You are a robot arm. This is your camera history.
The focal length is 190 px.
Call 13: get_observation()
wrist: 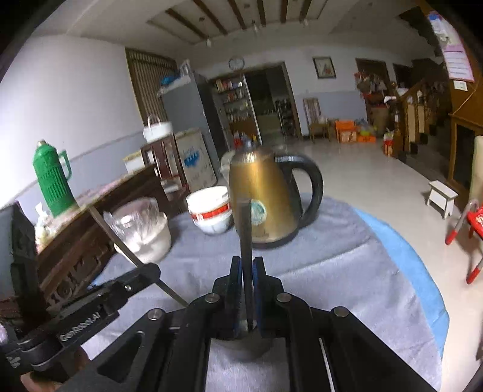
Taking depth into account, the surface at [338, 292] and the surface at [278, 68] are 16 ft apart.
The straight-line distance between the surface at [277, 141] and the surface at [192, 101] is 8 ft.
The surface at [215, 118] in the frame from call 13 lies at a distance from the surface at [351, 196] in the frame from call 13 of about 8 ft.
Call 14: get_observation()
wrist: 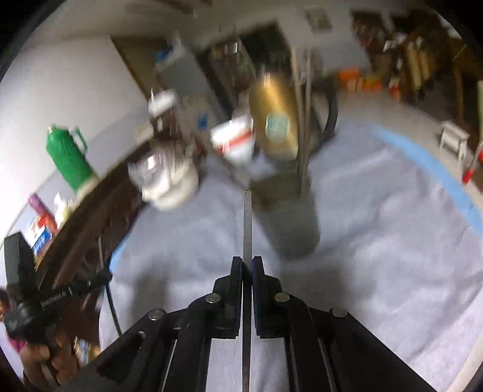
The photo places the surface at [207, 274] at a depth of 1 ft.
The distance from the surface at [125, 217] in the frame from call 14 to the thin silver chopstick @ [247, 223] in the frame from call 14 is 2 ft.
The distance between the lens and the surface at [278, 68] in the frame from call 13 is 11 ft.
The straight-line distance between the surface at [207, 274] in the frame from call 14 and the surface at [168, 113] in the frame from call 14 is 5 ft.
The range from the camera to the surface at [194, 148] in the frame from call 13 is 7 ft.
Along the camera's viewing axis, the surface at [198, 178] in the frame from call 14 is 2 ft out.
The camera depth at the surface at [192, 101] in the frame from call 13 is 8 ft.
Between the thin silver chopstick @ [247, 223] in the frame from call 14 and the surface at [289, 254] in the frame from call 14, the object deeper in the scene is the surface at [289, 254] in the frame from call 14.
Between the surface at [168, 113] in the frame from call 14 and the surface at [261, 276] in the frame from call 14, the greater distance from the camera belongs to the surface at [168, 113] in the frame from call 14.
